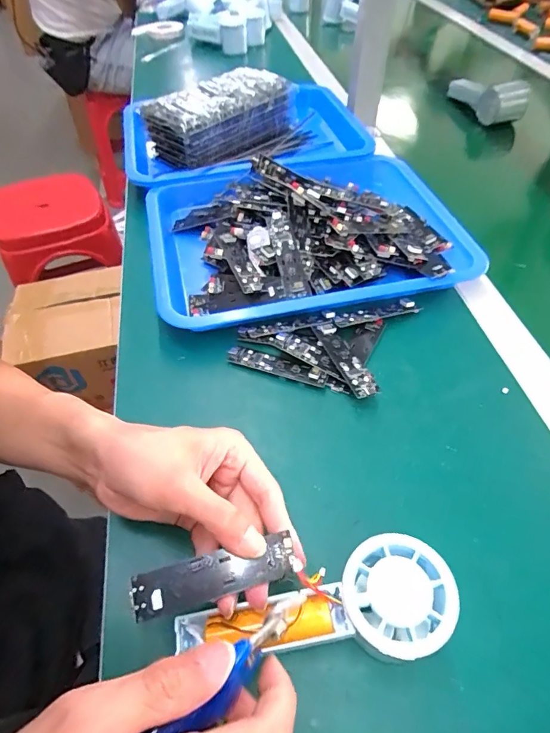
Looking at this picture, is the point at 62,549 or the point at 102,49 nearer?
the point at 62,549

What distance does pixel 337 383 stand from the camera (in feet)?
1.232

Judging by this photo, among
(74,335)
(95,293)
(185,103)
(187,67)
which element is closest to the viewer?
(185,103)

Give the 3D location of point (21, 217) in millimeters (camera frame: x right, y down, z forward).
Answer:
(-655, -384, 1116)

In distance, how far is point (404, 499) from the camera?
321 mm

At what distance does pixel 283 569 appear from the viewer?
243 mm

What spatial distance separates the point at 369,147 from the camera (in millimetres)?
573

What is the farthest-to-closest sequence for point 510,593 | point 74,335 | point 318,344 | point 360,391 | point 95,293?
point 95,293, point 74,335, point 318,344, point 360,391, point 510,593

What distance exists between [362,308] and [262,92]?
1.295 ft

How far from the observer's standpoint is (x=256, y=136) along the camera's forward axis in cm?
63.4

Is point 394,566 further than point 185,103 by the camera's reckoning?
No

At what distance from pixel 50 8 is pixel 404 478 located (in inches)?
76.33

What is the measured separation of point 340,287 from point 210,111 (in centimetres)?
32.5

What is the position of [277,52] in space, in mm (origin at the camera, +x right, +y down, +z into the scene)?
(6, -721, 991)

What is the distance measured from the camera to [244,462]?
0.887ft

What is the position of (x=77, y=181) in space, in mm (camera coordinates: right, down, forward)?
(-525, -493, 1152)

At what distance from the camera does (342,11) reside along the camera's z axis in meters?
1.105

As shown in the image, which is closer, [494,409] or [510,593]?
[510,593]

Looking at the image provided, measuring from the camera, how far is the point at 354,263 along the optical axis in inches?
17.23

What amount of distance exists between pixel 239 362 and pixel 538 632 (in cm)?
28.8

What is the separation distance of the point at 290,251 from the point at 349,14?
1.043m

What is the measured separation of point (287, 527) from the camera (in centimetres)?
25.4

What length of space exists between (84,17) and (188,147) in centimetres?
142.4
